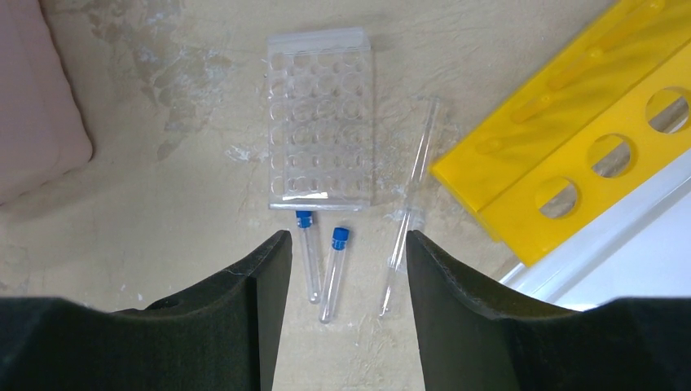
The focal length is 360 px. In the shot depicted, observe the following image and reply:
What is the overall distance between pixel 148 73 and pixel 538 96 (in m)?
0.336

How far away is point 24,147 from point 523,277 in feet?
1.308

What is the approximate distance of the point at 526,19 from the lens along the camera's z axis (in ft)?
0.843

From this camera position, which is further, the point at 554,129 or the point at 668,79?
the point at 554,129

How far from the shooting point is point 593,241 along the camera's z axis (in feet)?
0.812

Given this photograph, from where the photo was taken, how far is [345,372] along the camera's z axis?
31.0 cm

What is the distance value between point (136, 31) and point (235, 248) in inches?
8.84

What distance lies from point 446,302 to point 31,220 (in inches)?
18.49

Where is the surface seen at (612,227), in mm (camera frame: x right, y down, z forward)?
(183, 19, 246)

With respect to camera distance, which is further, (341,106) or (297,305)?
(297,305)

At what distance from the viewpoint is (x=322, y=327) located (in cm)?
31.2

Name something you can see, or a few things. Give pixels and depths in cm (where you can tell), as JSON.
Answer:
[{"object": "thin glass tube", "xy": [411, 204]}, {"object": "clear rack", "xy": [320, 118]}, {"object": "yellow holed rack", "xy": [587, 131], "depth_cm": 17.7}]

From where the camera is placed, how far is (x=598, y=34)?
237mm

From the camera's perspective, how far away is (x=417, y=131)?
0.919ft

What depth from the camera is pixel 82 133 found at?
32.9 centimetres

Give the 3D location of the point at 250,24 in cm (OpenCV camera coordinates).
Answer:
(-8.8, -15.3, 30.4)

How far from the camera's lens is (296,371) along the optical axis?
0.321 m

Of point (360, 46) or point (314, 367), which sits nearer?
point (360, 46)
